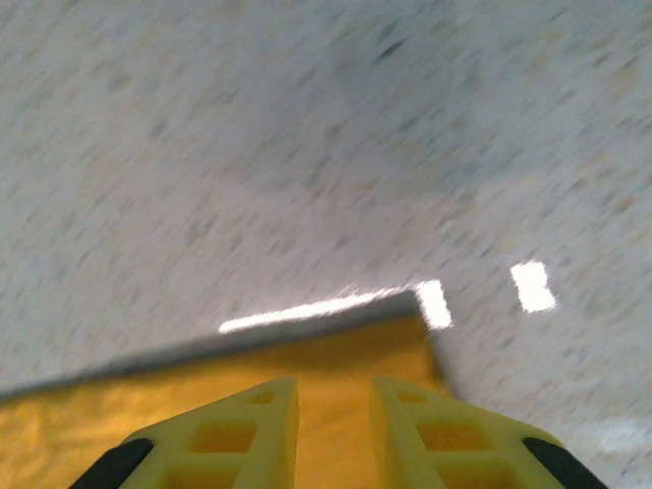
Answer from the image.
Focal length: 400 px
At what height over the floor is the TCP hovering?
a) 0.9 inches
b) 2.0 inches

b

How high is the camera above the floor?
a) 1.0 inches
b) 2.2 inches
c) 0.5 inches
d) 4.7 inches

d

